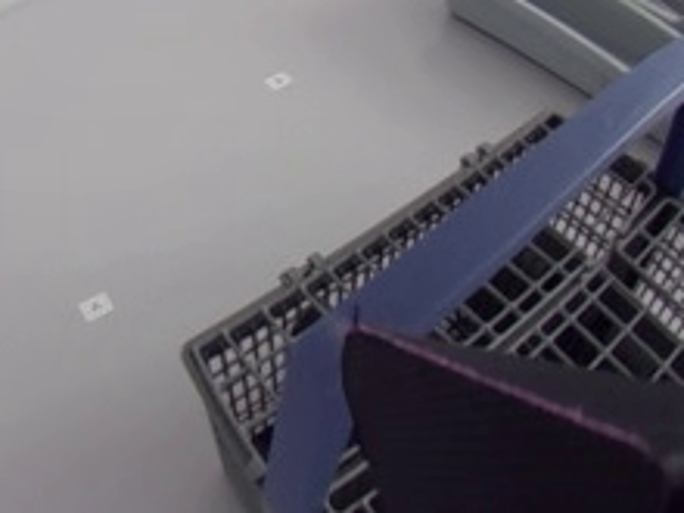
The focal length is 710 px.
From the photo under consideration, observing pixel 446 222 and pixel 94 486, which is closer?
pixel 446 222

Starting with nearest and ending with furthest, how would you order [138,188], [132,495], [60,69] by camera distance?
[132,495]
[138,188]
[60,69]

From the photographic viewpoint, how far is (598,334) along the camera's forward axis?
26.9 cm

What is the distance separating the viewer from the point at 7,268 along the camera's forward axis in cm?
41.6

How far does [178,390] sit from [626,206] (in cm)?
24.5

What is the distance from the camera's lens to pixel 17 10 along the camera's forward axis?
60.3cm

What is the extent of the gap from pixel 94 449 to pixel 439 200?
215 millimetres

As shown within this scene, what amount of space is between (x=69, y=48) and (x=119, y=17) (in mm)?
58

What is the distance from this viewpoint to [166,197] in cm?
45.9

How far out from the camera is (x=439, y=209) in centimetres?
29.8

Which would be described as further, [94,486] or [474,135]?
[474,135]

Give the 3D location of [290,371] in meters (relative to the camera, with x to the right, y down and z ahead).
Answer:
(-0.011, 0.026, 0.160)

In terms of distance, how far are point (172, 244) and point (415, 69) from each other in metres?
0.244

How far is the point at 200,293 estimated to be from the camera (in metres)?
0.412

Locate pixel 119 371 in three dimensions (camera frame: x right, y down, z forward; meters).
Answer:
(-0.121, 0.066, 0.376)

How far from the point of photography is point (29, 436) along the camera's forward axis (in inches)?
13.65

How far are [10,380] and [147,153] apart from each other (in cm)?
19.4

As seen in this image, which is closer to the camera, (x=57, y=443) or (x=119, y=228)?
(x=57, y=443)

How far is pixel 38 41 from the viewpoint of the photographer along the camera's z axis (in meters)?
0.570

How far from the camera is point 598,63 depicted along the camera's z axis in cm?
48.5

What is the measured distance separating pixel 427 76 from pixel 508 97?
0.067 meters

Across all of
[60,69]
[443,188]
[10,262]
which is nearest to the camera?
[443,188]

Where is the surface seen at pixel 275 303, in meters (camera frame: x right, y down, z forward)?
(-0.025, 0.018, 0.265)
